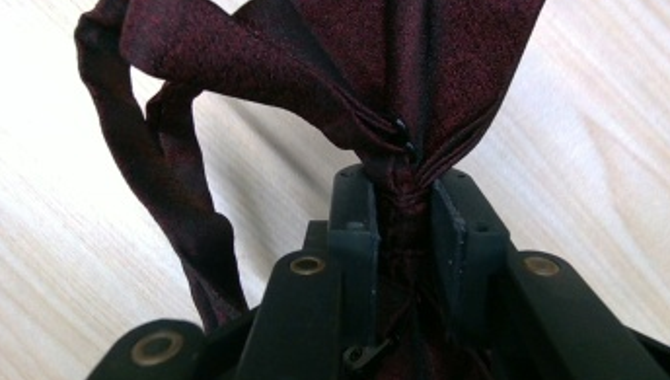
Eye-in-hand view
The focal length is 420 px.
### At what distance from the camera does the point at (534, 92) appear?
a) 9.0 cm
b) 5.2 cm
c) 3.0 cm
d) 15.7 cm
d

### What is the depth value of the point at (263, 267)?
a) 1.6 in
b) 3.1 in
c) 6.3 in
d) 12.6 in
c

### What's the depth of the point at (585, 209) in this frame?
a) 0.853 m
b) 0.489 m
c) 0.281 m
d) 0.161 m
d

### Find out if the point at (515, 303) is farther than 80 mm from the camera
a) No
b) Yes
a

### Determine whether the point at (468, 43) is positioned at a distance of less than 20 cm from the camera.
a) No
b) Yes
b

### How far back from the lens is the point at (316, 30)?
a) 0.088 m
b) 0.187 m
a

